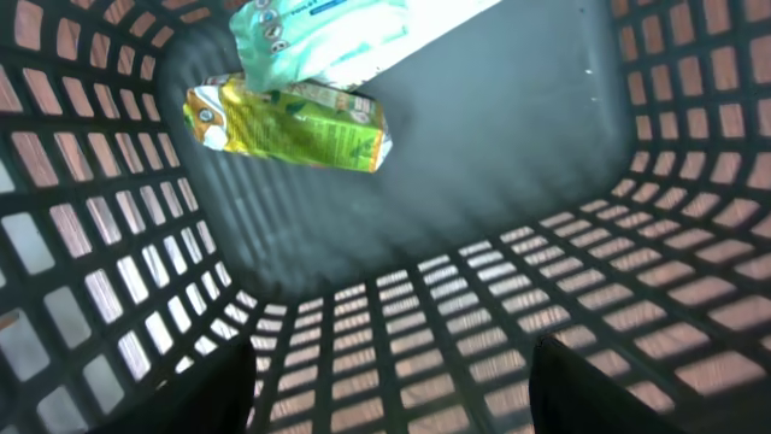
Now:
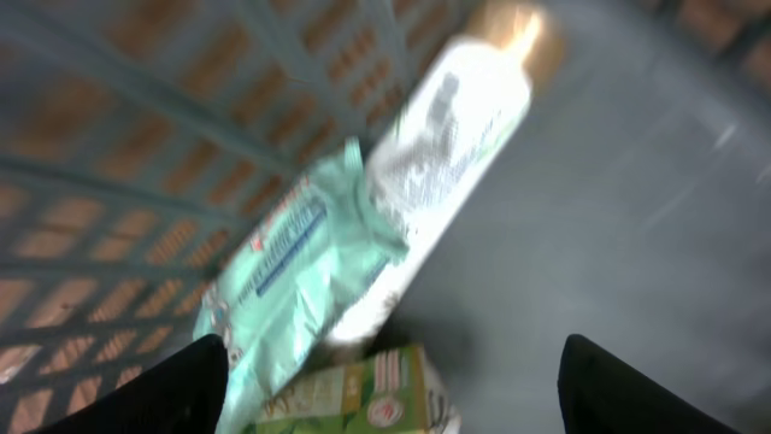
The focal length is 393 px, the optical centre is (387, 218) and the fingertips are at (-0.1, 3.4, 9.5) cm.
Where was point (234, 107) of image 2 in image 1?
out of view
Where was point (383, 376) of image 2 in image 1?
[360, 105]
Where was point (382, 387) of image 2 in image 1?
[359, 108]
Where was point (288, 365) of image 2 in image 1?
[316, 67]
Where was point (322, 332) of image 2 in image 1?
[345, 57]
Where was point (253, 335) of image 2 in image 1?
[302, 37]
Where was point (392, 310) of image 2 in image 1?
[366, 81]
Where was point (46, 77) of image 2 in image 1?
out of view
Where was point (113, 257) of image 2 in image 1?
out of view
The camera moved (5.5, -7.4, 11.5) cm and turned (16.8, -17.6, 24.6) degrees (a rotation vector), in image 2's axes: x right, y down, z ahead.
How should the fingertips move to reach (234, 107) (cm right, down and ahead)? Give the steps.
Same point in image 1: out of view, so can't triangulate
Estimated depth ≈ 13.4 cm
Right of the camera = (x - centre x) × depth / focal length = (234 - 387) × 13.4 / 393 = -5.2 cm
Down from the camera = (y - centre y) × depth / focal length = (107 - 218) × 13.4 / 393 = -3.8 cm
From the fingertips = (right, down, depth) - fingertips = (-5.2, -3.8, 13.4) - (-0.1, 3.4, 9.5) = (-5.1, -7.2, 3.9) cm
Between the fingers? no
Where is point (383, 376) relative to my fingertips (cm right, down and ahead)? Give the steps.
Same point in image 1: (360, 105)
Lens distortion: small
Corrected for the turn = (360, 105) rotated by (-16.8, 17.6, -24.6) degrees = (459, 215)
Shift in y = 215 - 376 = -161 px
Pixels from centre = 215 - 218 = -3 px
Depth = (focal length × move down - pixels from centre × move ahead) / shift = (393 × (-7.4) - (-3) × 11.5) / (-161) = (-2908.2 - (-34.5)) / (-161) = -2873.7 / (-161) = 17.8 cm
Right of the camera = (x - centre x) × depth / focal length = (383 - 387) × 17.8 / 393 = -0.2 cm
Down from the camera = (y - centre y) × depth / focal length = (376 - 218) × 17.8 / 393 = 7.2 cm
From the fingertips = (right, down, depth) - fingertips = (-0.2, 7.2, 17.8) - (-0.1, 3.4, 9.5) = (-0.1, 3.8, 8.3) cm
Between the fingers? no
